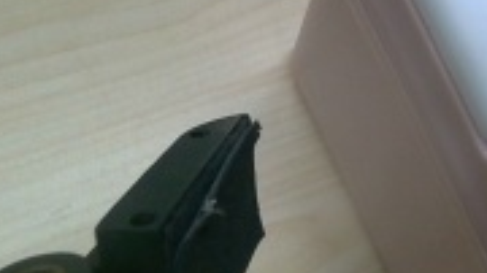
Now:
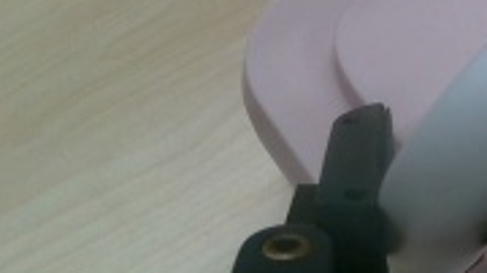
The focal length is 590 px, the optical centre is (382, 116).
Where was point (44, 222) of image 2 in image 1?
[6, 66]
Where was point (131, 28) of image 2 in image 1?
out of view
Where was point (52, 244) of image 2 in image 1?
[12, 91]
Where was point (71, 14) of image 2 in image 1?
out of view
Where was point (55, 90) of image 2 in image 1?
out of view
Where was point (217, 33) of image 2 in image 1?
out of view
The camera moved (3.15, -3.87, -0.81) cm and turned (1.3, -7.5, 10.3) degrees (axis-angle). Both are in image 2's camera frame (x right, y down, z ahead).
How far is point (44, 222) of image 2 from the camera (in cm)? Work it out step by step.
In image 1: (6, 66)
Lens distortion: small
Without the rotation = (6, 66) rotated by (-1.3, 7.5, -10.3) degrees = (105, 139)
Disparity in y = 139 − 222 = -83 px
Pixels from centre = 139 − 116 = 23 px
Depth = (focal length × move down − pixels from centre × move ahead) ÷ disparity = (590 × (-3.87) − 23 × (-0.81)) ÷ (-83) = (-2283.3 − (-18.63)) ÷ (-83) = -2264.67 ÷ (-83) = 27.3 cm
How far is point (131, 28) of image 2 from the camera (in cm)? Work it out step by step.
In image 1: out of view, so can't triangulate
Estimated depth ≈ 29.6 cm
